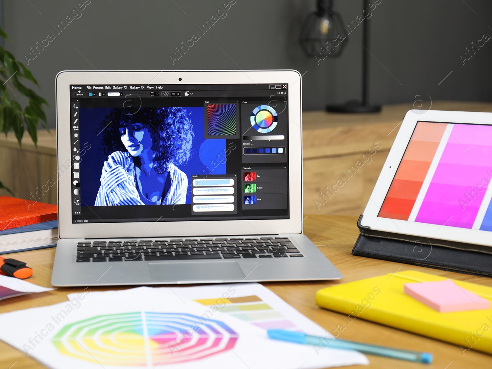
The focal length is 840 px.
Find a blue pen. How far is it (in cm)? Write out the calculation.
Position in the image: (349, 345)
Opposite edges: (267, 331), (432, 358)
Span in pixels = √((432 − 267)² + (358 − 331)²) = 167 px
Real span ≈ 15.8 cm
Distance = focal length × real span / span in pixels = 840 × 15.8 / 167 = 79.5 cm
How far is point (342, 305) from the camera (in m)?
0.857
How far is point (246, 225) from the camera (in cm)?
109.9
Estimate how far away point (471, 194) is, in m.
1.000
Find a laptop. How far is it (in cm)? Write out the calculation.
Position in the image: (181, 179)
Opposite edges: (58, 165), (300, 193)
Span in pixels = √((300 − 58)² + (193 − 165)²) = 244 px
Real span ≈ 31.6 cm
Distance = focal length × real span / span in pixels = 840 × 31.6 / 244 = 108.8 cm
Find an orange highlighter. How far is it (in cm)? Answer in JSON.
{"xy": [3, 264], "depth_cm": 98.3}
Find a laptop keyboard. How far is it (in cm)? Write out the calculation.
Position in the image: (187, 249)
Opposite edges: (77, 251), (294, 246)
Span in pixels = √((294 − 77)² + (251 − 246)²) = 217 px
Real span ≈ 26.7 cm
Distance = focal length × real span / span in pixels = 840 × 26.7 / 217 = 103.4 cm
